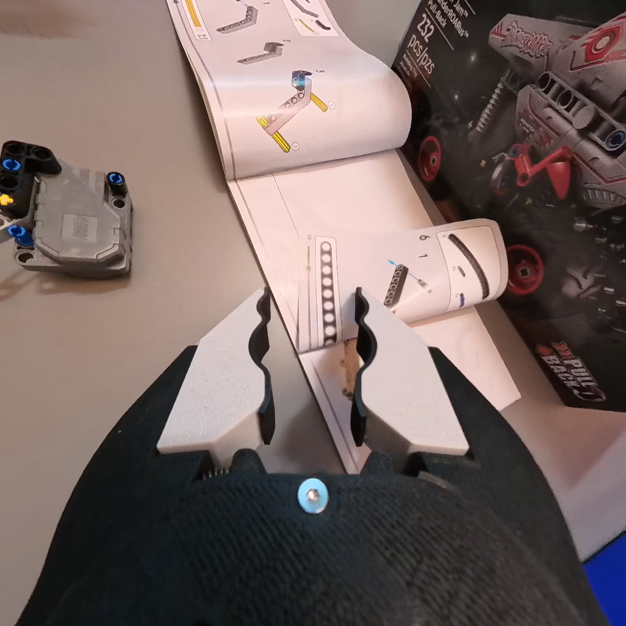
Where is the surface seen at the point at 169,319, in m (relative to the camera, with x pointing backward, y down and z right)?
(-0.141, 0.003, -0.077)

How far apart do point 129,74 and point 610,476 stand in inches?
16.21

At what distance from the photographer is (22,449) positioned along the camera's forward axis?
0.116 meters

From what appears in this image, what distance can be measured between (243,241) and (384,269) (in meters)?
0.089

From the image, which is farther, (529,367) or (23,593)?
(529,367)

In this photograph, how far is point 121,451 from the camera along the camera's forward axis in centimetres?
6.0

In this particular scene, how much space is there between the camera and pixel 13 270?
13.0 centimetres

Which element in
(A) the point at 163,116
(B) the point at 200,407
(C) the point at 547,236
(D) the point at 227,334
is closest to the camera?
(B) the point at 200,407

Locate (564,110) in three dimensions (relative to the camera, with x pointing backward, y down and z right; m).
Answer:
(-0.119, -0.092, 0.114)

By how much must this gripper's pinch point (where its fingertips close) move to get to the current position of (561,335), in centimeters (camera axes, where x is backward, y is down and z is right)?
(-1.0, 2.8, 15.4)

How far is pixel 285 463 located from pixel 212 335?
3.32 inches

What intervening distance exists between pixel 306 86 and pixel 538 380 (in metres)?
0.243

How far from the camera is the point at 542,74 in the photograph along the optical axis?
0.120m

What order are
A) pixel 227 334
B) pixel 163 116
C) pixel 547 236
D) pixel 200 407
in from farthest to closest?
pixel 163 116 → pixel 547 236 → pixel 227 334 → pixel 200 407

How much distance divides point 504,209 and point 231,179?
0.549 ft

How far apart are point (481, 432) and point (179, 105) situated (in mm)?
234

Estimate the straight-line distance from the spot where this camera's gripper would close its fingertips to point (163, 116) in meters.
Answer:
0.146

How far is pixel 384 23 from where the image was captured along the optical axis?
0.765ft

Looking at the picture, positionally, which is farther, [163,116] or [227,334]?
[163,116]

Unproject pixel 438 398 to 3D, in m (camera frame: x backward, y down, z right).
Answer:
(-0.073, 0.024, 0.035)

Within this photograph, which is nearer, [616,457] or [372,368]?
[372,368]

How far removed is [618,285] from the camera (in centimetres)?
13.0

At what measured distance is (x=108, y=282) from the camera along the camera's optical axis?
0.138m

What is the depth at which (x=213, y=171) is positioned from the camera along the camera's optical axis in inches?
6.54

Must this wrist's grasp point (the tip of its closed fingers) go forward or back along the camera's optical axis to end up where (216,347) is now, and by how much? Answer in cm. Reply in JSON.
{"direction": "back", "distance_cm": 6.2}

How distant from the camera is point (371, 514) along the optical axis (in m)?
0.047

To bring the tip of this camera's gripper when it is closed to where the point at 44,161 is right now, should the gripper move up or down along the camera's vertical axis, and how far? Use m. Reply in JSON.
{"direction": "up", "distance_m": 0.049}
